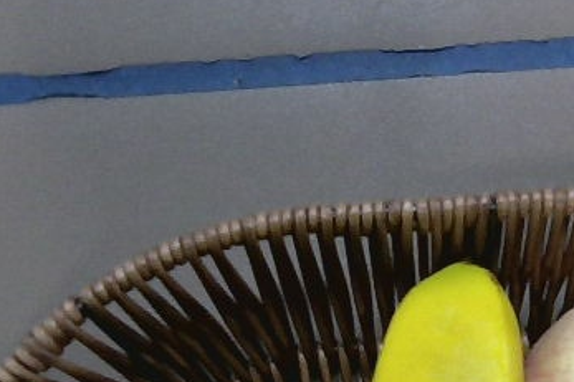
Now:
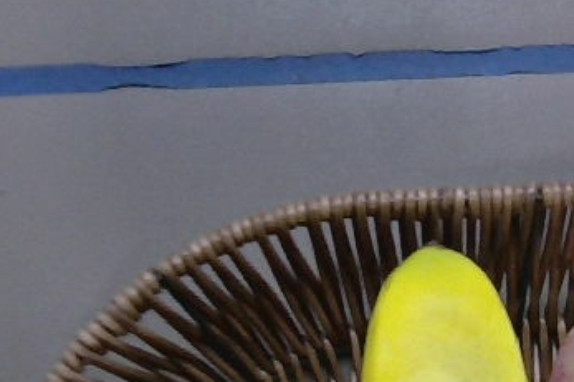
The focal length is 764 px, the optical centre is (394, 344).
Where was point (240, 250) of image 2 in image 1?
[171, 273]
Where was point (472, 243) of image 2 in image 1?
[424, 258]
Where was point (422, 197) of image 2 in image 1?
[367, 211]
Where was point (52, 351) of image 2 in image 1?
out of view
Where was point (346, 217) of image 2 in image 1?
[285, 234]
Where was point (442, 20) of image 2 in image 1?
[390, 18]
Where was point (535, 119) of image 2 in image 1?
[492, 122]
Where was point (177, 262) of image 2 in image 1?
[100, 289]
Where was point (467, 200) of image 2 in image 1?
[415, 213]
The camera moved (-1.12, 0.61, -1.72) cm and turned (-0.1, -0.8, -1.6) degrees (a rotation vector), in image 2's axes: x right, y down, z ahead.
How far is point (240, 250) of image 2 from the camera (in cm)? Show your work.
Match in image 1: (171, 273)
Lens distortion: small
Corrected for the turn = (171, 273) rotated by (0.1, 0.8, 1.6) degrees = (185, 266)
Shift in x = 185 - 240 = -55 px
Pixels from centre = 185 - 394 = -209 px
Depth = (focal length * move right - pixels from centre * move ahead) / shift = (764 * (-1.12) - (-209) * (-1.72)) / (-55) = (-855.68 - 359.48) / (-55) = -1215.16 / (-55) = 22.1 cm
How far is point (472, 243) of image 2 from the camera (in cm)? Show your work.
Match in image 1: (424, 258)
Lens distortion: small
Corrected for the turn = (424, 258) rotated by (0.1, 0.8, 1.6) degrees = (437, 258)
Shift in x = 437 - 472 = -35 px
Pixels from centre = 437 - 394 = 43 px
Depth = (focal length * move right - pixels from centre * move ahead) / shift = (764 * (-1.12) - 43 * (-1.72)) / (-35) = (-855.68 - (-73.96)) / (-35) = -781.72 / (-35) = 22.3 cm
